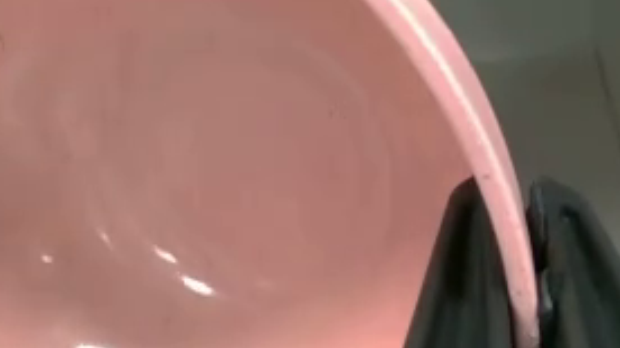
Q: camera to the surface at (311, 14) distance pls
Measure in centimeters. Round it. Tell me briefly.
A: It's roughly 14 cm from the lens.
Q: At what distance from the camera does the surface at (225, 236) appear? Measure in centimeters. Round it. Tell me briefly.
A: Looks like 17 cm.
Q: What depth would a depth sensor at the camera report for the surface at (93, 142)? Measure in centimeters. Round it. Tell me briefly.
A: 17 cm.
